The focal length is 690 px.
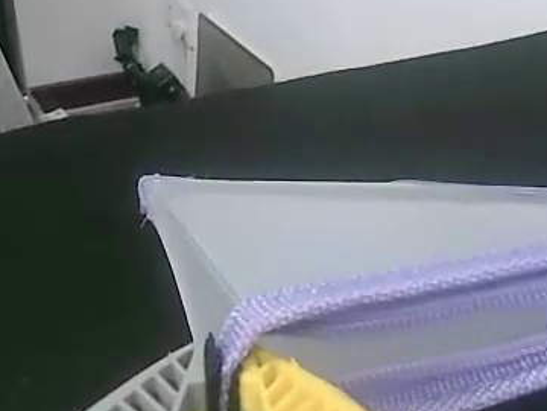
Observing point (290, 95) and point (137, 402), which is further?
point (290, 95)

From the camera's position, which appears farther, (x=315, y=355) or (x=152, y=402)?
(x=315, y=355)

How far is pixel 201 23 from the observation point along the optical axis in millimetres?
1442

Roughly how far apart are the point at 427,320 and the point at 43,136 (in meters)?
0.29

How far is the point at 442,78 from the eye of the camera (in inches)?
19.18

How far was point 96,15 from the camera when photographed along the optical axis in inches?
67.91

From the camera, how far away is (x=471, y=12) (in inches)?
33.41

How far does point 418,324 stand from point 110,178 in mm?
242

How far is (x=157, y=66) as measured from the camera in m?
1.67

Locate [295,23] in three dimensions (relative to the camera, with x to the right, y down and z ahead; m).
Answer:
(0.037, -0.303, 1.177)

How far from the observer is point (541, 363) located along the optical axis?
0.509 ft

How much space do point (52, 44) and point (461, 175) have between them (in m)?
1.51

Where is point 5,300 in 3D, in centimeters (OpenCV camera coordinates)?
(-11.0, 3.9, 28.3)

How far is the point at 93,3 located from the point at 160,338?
62.14 inches

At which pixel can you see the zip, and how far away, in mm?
[470, 293], 150 mm

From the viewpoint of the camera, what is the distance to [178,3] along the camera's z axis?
5.030 feet

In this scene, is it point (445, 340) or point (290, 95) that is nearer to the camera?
point (445, 340)

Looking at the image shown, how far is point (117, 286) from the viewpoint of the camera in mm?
294
